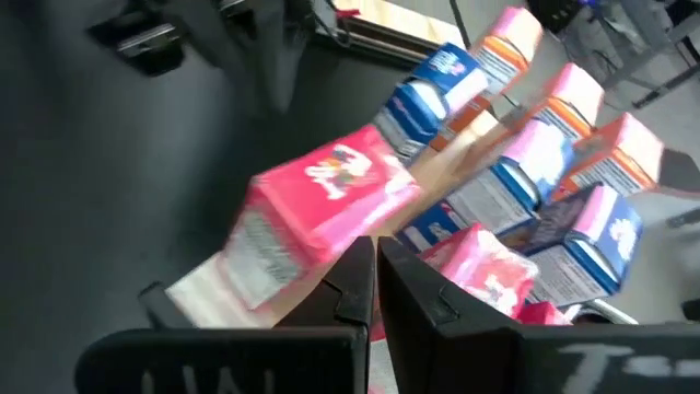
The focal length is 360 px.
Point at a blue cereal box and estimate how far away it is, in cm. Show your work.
Position in the image: (445, 82)
Endpoints: (405, 78), (447, 119)
Size in the image = sqrt((447 - 405)**2 + (119 - 78)**2) = 59 px
True size ~ 3.4 cm
Distance = focal length * true size / size in the image = 360 * 3.4 / 59 = 20.7 cm
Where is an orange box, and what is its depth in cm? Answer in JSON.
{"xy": [618, 153], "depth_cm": 27.2}
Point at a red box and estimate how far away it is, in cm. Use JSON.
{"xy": [538, 313], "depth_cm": 17.2}
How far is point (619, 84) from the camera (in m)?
3.00
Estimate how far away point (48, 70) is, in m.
0.40
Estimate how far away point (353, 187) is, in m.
0.16
